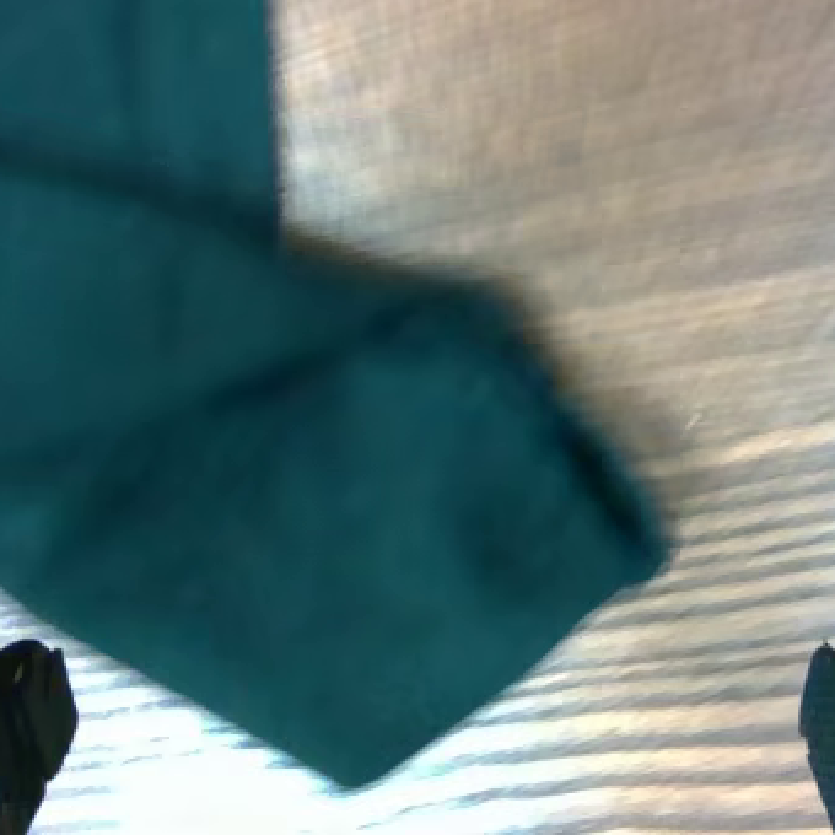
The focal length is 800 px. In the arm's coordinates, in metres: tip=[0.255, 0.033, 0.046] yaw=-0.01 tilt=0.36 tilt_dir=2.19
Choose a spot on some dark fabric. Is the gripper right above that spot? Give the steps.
Dark fabric: at (239, 443)
Going straight down, the gripper lands at: (506, 531)
Offset right in the picture ≈ -0.056 m
Offset up in the picture ≈ 0.013 m
Picture right, in the arm's axes = (cos(yaw), sin(yaw)) = (cos(-0.01), sin(-0.01)) = (1.000, -0.010)
Picture up, in the arm's axes = (-sin(yaw), cos(yaw)) = (0.010, 1.000)
Move = offset right × picture right + offset up × picture up = -0.056 × (1.000, -0.010) + 0.013 × (0.010, 1.000) = (-0.056, 0.014) m
New position = tip + move = (0.255, 0.033) + (-0.056, 0.014) = (0.199, 0.047) m
Distance to move = √((-0.056)² + 0.014²) = 0.058 m
Lined up (within 0.02 m)? 0.058 ≥ 0.02, so no
